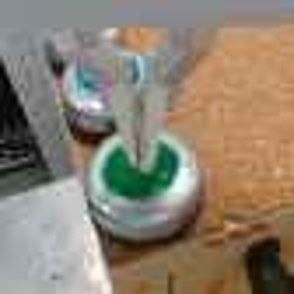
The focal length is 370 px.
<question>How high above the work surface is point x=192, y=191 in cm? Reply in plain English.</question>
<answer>Relative to the work surface, the height of point x=192, y=191 is 3.3 centimetres.</answer>
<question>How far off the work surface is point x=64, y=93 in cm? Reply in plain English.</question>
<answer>Measured up from the work surface, point x=64, y=93 is at 3.7 centimetres.</answer>
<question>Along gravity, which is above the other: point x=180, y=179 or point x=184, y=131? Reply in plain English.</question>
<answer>The one that's higher is point x=180, y=179.</answer>
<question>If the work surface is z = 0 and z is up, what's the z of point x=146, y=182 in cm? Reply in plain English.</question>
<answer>Measured up from the work surface, point x=146, y=182 is at 4.0 centimetres.</answer>
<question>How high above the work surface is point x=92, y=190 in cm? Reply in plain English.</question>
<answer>Point x=92, y=190 is 3.6 centimetres above the work surface.</answer>
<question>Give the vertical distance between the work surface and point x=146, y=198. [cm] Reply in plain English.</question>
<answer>Relative to the work surface, the height of point x=146, y=198 is 3.8 centimetres.</answer>
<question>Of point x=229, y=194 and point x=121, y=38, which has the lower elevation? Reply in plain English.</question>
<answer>Of point x=229, y=194 and point x=121, y=38, point x=229, y=194 is lower.</answer>
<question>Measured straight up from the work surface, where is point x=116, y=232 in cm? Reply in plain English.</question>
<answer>Measured up from the work surface, point x=116, y=232 is at 1.9 centimetres.</answer>
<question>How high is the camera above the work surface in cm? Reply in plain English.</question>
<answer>The lens's height over the work surface is 20.6 centimetres.</answer>
